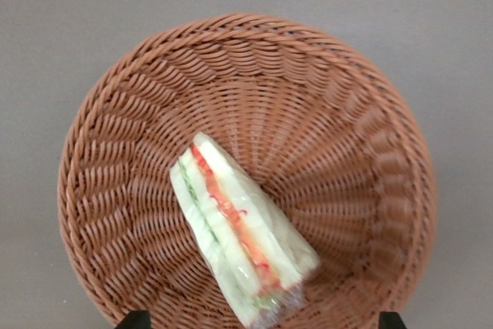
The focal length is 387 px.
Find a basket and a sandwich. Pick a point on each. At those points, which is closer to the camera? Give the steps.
Basket: at (124, 139), depth ≈ 32.2 cm
Sandwich: at (240, 233), depth ≈ 25.5 cm
Depths: 25.5 < 32.2
Closer: sandwich
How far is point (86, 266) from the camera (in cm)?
30.8
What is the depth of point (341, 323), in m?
0.334
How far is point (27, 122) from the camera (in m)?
0.340
